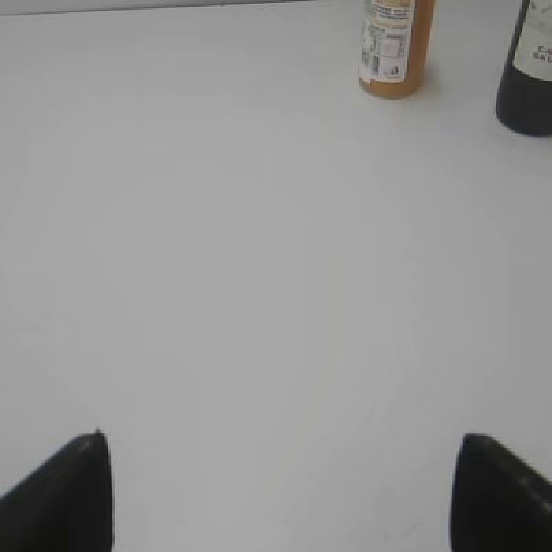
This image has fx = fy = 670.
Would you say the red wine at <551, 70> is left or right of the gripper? right
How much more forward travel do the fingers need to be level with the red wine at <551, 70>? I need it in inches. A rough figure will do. 14
